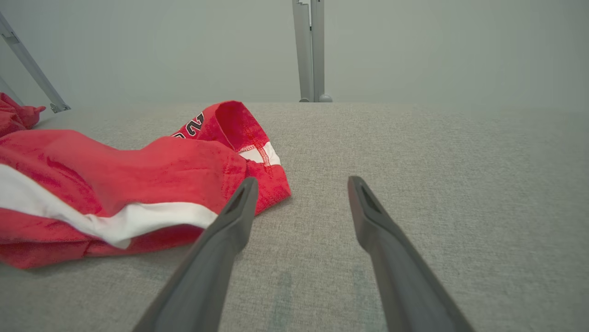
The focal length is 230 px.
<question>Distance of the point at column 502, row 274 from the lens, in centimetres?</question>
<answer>14.0 cm</answer>
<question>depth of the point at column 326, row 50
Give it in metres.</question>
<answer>0.582 m</answer>
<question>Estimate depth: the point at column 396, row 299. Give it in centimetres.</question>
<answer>6.2 cm</answer>
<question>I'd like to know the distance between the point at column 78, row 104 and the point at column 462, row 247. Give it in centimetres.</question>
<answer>124.1 cm</answer>
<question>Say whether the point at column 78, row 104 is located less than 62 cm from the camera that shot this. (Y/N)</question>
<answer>N</answer>
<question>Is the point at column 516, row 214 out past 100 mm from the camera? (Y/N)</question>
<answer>Y</answer>
